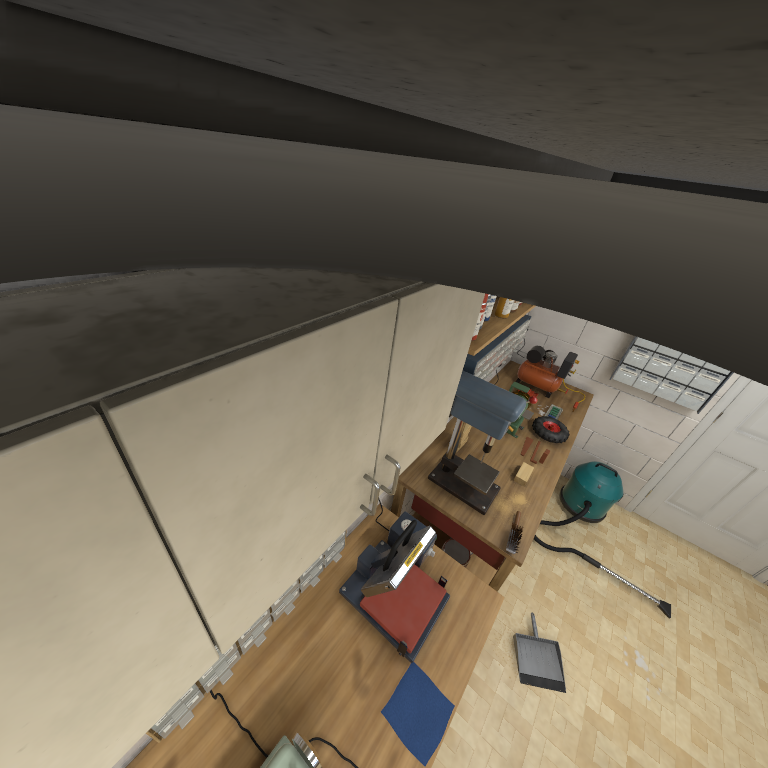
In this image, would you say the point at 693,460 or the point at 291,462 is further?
the point at 693,460

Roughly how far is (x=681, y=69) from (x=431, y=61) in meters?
0.26

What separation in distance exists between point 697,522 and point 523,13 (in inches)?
136.32

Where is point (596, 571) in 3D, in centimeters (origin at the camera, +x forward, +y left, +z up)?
(232.8, -148.6, -131.1)

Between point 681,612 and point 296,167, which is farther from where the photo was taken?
point 681,612

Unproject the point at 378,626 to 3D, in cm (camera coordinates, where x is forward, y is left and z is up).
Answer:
(123.6, 2.0, -90.0)

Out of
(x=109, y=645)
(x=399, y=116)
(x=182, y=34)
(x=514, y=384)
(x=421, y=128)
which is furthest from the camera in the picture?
(x=514, y=384)

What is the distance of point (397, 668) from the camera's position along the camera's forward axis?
1165mm

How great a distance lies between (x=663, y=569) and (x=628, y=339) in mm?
1677

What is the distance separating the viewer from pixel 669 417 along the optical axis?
2338 mm

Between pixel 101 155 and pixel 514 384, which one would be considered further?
pixel 514 384

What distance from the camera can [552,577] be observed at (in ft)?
7.41

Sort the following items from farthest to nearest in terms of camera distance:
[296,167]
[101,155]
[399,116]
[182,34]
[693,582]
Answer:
[693,582]
[399,116]
[182,34]
[296,167]
[101,155]

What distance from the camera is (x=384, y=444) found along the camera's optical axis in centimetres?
67.2

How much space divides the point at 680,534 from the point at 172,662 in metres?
3.51

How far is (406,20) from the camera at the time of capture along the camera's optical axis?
29.2cm

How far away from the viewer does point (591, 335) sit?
243.2cm

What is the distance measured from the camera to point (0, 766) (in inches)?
11.38

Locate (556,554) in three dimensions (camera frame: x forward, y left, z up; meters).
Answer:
(2.398, -1.242, -1.228)

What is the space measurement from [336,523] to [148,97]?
2.601 feet

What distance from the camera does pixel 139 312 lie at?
0.35m

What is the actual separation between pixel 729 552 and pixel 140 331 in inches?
147.52

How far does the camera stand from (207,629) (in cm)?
48.9
